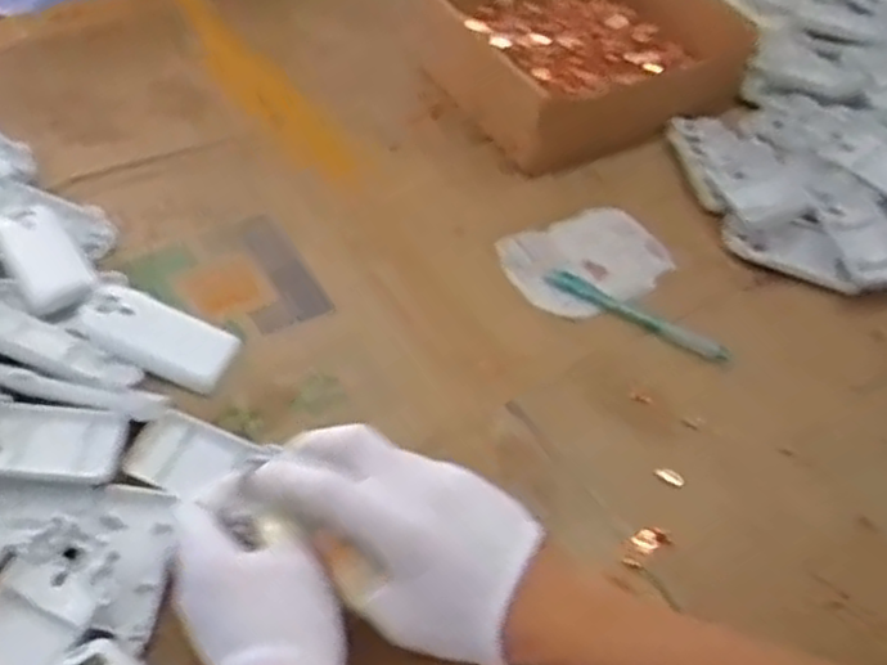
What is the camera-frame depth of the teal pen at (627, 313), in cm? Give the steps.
Opposite edges: (547, 273), (728, 359)
Physical size across the view ≈ 13.5 cm
Size in pixels = sqrt((728 - 547)^2 + (359 - 273)^2) = 200 px
Focal length ≈ 950 px
Distance from the camera = focal length * physical size / size in pixels = 950 * 13.5 / 200 = 64.1 cm
